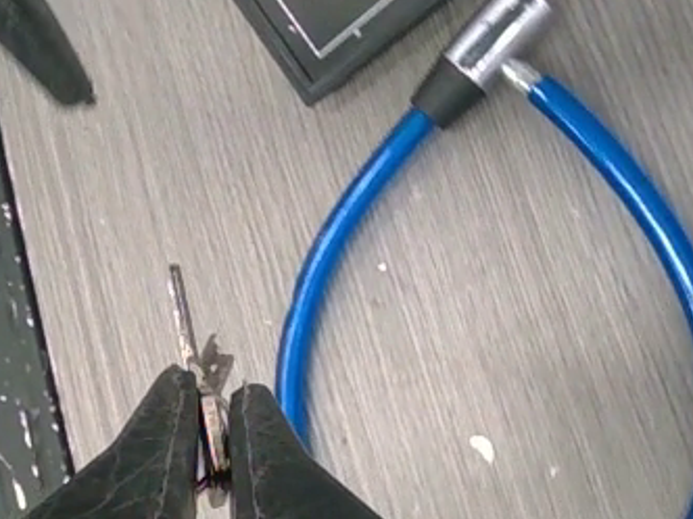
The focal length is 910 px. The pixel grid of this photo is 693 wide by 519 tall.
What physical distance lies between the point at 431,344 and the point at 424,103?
0.096 m

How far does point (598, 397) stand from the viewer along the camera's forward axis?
351 millimetres

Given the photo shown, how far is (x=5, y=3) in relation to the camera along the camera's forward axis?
13.2cm

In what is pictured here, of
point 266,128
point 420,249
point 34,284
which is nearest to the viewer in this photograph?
point 420,249

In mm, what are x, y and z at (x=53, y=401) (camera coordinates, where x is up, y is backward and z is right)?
(-70, -428, -145)

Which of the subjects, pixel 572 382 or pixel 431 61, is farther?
pixel 431 61

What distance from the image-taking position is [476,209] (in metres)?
0.372

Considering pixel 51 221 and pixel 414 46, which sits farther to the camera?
pixel 51 221

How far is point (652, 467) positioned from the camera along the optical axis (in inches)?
13.49

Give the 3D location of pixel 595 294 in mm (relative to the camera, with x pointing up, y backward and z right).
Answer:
(-14, -355, 93)

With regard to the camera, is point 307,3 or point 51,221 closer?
point 307,3

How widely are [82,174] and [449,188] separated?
18.1 cm

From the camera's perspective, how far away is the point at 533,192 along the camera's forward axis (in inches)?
14.41

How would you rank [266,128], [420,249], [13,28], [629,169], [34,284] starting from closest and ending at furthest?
[13,28] → [629,169] → [420,249] → [266,128] → [34,284]

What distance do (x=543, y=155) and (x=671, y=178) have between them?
47mm

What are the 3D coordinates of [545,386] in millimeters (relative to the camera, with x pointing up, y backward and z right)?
(-49, -357, 75)

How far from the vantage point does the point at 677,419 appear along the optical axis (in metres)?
0.342

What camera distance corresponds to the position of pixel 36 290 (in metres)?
0.437

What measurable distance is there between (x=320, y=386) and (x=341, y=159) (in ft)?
0.321

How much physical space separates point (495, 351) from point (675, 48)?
0.131 m

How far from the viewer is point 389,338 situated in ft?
1.240

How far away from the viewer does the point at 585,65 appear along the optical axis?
0.365m

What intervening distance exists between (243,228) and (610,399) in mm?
168
